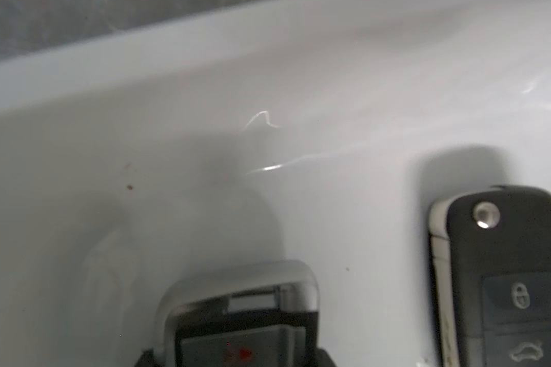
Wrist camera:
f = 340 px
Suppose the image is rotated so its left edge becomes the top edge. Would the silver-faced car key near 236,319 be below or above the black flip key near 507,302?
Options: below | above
above

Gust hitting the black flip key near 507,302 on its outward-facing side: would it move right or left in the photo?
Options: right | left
left

